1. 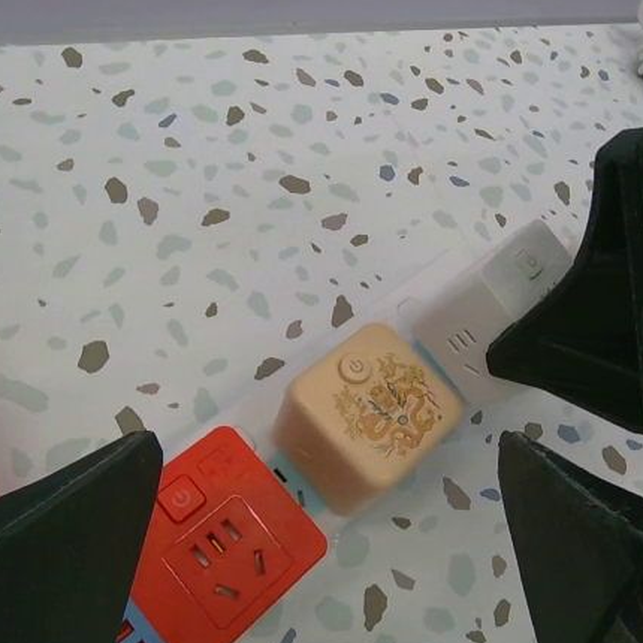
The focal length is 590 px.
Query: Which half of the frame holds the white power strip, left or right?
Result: right
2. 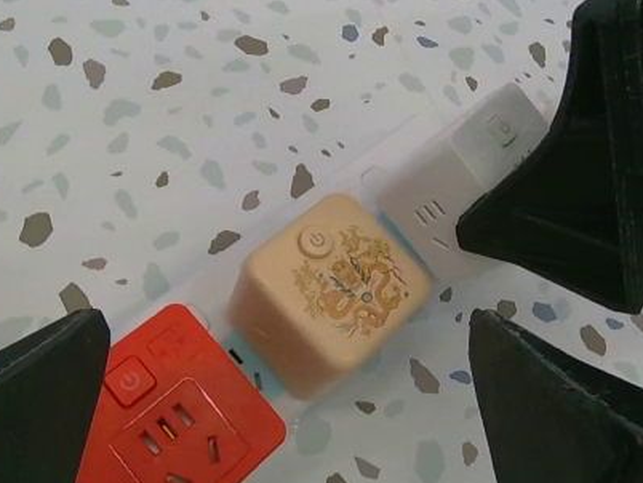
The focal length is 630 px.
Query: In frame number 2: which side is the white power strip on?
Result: right
